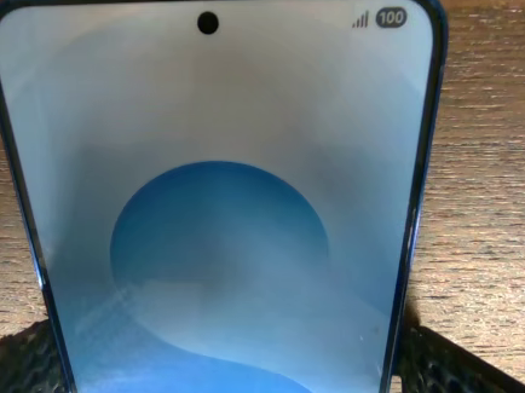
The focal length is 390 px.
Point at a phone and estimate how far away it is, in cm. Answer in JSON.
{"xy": [215, 114], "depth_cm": 7.0}
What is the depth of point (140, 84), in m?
0.07
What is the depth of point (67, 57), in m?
0.07
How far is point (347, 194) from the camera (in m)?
0.08
